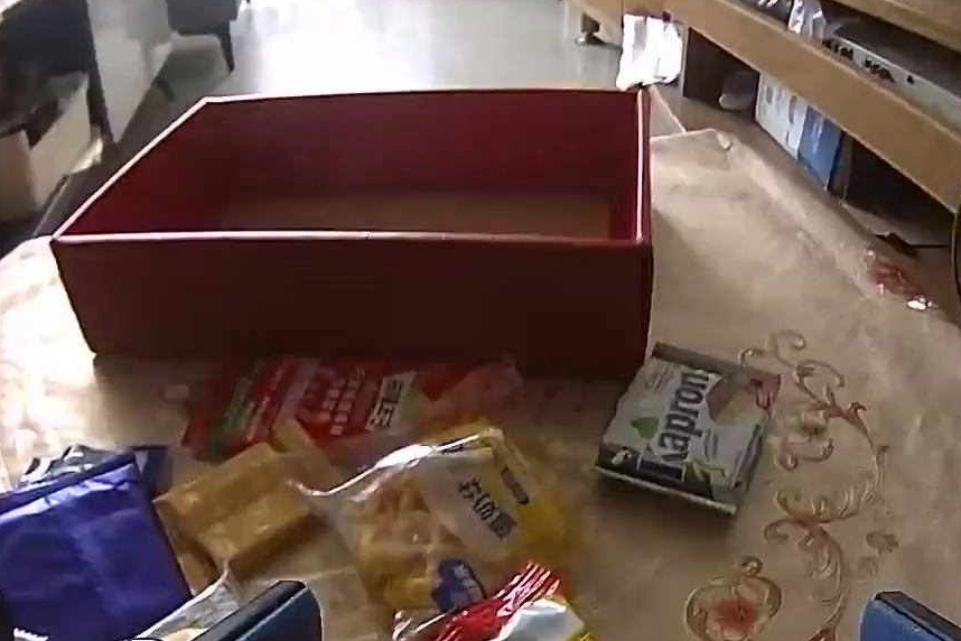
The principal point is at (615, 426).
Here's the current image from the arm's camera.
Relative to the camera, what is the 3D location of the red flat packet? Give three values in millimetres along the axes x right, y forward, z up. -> (-101, 337, 0)
